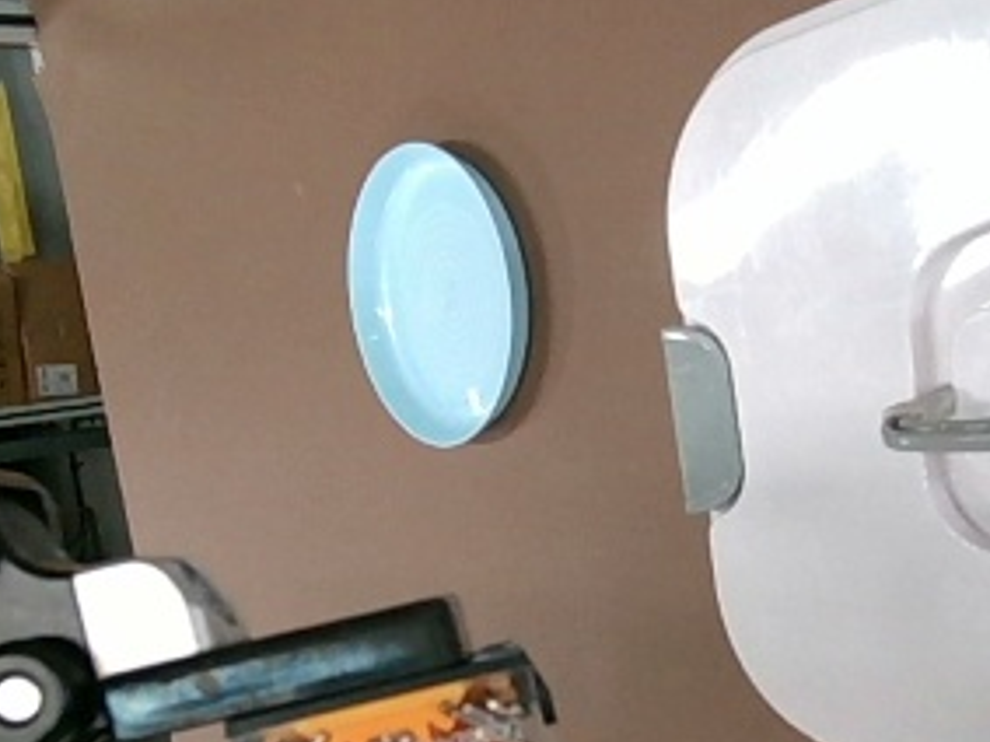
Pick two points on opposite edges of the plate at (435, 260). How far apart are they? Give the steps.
True size ≈ 18.3 cm
Edge pixels: (440, 152), (440, 446)
Apparent size = 446 - 152 = 294 px
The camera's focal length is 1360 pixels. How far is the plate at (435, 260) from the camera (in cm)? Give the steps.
Depth = focal length × true size / apparent size = 1360 × 18.3 / 294 = 84.7 cm
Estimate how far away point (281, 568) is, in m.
1.125
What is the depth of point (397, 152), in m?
0.832
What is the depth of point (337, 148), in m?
0.924
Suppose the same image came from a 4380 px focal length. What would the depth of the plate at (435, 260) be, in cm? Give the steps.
Depth = focal length × true size / apparent size = 4380 × 18.3 / 294 = 272.6 cm
